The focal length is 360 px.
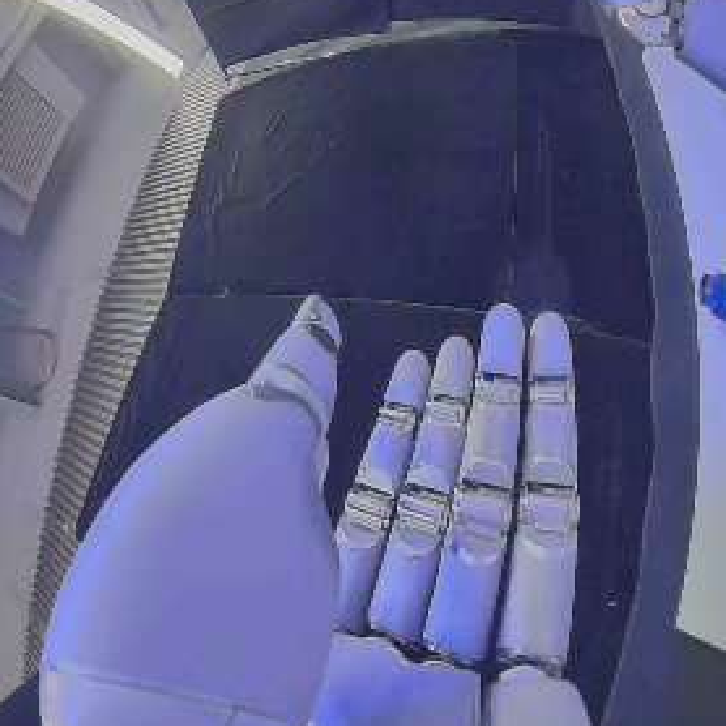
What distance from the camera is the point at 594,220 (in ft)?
2.322

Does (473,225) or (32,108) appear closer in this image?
(473,225)

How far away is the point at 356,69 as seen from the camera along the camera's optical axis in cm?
108.4

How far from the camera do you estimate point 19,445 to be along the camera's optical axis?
3.863ft

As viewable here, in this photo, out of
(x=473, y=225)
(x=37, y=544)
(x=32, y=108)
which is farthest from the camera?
(x=32, y=108)

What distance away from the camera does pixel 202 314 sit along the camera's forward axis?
985 millimetres

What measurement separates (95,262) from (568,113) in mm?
1838

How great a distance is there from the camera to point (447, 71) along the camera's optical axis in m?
0.961

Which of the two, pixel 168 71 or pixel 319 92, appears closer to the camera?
pixel 319 92

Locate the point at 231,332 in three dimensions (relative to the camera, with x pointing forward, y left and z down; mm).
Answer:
(926, 358, -73)

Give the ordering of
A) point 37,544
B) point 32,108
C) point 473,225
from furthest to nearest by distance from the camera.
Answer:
point 32,108 → point 37,544 → point 473,225

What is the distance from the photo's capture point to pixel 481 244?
2.556ft

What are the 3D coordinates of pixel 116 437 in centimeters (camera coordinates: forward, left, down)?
(95.7, 80.2, 17.7)

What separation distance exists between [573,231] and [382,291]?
44.8 centimetres

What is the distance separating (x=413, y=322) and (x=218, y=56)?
123.0cm

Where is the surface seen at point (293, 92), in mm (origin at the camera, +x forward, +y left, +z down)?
(1145, 213, -786)

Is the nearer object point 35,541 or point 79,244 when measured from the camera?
point 35,541

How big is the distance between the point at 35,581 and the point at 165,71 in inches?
86.03

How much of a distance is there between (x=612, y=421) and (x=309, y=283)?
72.3 centimetres

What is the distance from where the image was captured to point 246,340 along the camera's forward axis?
0.901 metres

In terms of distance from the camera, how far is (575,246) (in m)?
0.709

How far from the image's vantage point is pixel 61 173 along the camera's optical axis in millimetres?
1512

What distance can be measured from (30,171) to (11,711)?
2119mm
